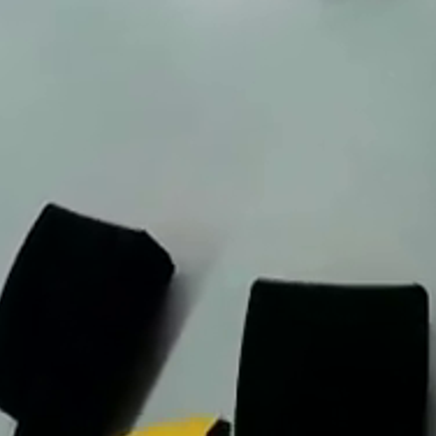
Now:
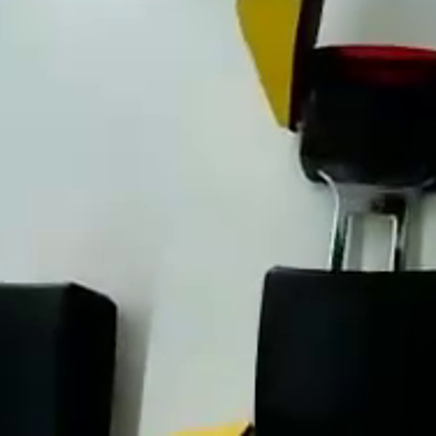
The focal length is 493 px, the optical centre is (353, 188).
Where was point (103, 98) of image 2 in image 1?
[209, 90]
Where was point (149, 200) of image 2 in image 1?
[229, 188]
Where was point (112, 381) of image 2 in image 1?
[149, 331]
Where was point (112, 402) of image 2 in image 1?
[142, 350]
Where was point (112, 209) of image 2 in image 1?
[193, 187]
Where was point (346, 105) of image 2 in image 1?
moved
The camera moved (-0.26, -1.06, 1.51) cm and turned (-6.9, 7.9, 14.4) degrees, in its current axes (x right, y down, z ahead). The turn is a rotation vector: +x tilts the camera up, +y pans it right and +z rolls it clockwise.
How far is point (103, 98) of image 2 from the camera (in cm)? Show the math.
Same point in image 1: (209, 90)
Lens distortion: too large to triangulate
Depth by eye ≈ 18.4 cm
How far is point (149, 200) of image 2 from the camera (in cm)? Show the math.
Same point in image 1: (229, 188)
Lens distortion: too large to triangulate
Depth by eye ≈ 15.9 cm
